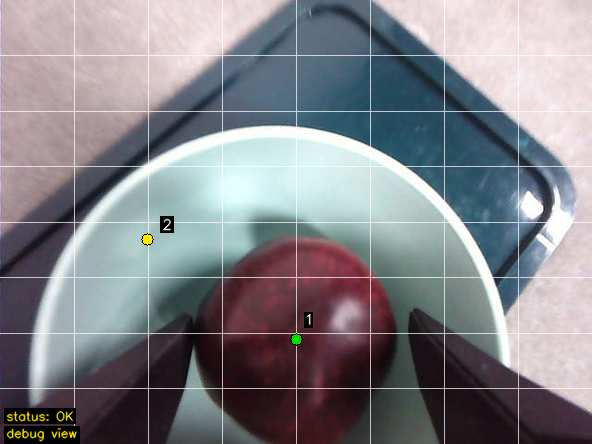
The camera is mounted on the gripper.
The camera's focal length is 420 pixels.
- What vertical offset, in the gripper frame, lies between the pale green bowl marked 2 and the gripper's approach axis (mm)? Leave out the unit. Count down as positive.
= -19
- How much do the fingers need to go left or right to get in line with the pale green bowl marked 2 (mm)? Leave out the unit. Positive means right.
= -50
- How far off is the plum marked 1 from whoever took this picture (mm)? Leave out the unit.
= 98
